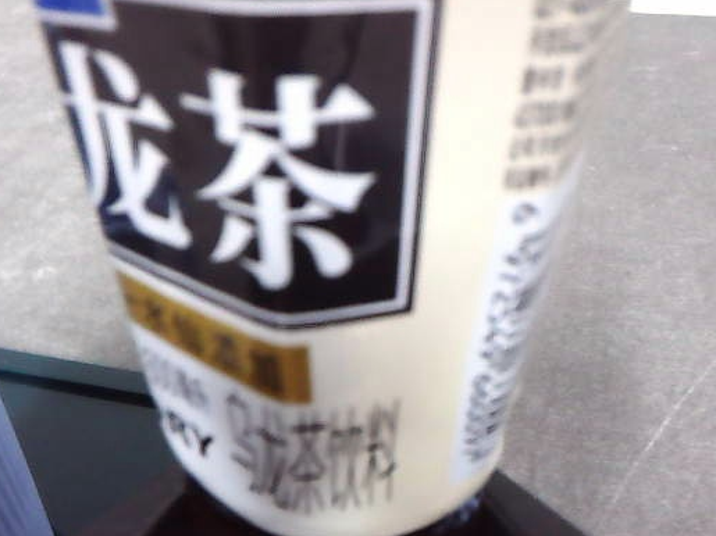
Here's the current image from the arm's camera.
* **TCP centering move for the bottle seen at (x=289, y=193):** left: 0.004 m, up: 0.063 m
